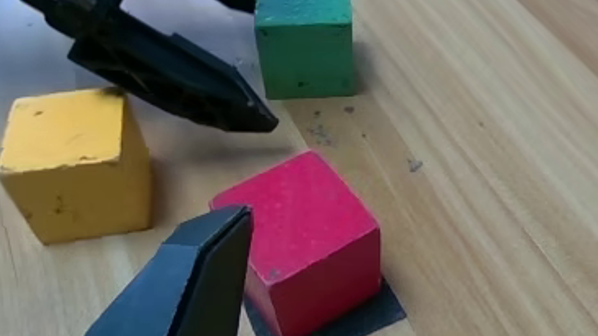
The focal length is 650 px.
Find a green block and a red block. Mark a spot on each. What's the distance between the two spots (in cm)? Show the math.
Green block: pixel (303, 20), depth ≈ 27.2 cm
Red block: pixel (315, 240), depth ≈ 20.1 cm
Gap across the image ≈ 8.8 cm
Depth gap = 27.2 - 20.1 = 7.1 cm
Straight-line distance = sqrt(gap across the image^2 + depth gap^2) = sqrt(8.8^2 + 7.1^2) = 11.3 cm
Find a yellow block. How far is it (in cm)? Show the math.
Pixel: (74, 158)
Opposite edges: (64, 94), (83, 237)
Size in the image = sqrt((83 - 64)^2 + (237 - 94)^2) = 144 px
Actual size ≈ 5.4 cm
Distance = focal length * actual size / size in the image = 650 * 5.4 / 144 = 24.4 cm
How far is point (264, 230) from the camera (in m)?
0.203
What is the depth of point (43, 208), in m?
0.232
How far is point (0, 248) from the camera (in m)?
0.243
